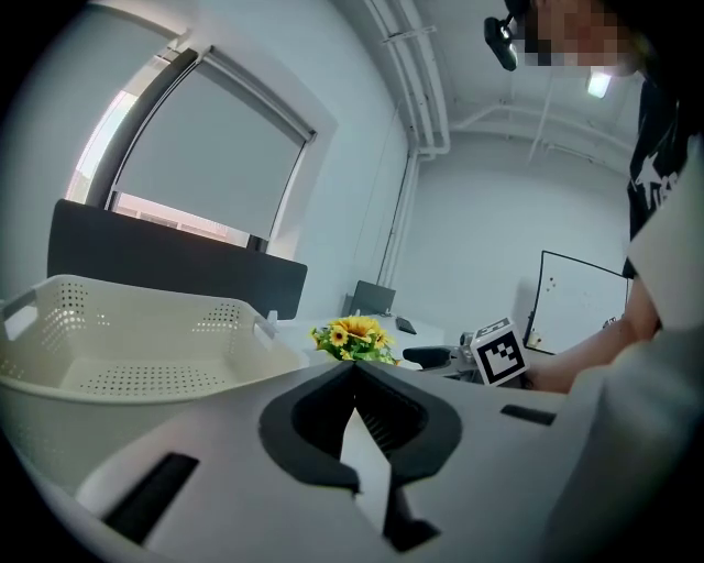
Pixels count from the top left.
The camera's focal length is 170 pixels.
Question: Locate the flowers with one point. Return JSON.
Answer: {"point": [354, 337]}

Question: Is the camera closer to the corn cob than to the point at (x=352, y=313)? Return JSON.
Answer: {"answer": null}

